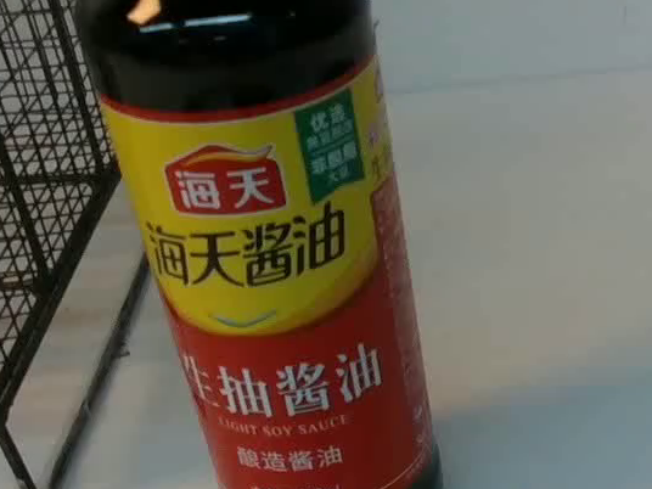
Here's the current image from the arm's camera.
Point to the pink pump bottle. This photo doesn't show any pink pump bottle.
What depth does the camera see pixel column 248, row 406 at? [centimetres] Depth: 27.5 centimeters.
Where in the image can you see the bottle? column 268, row 268
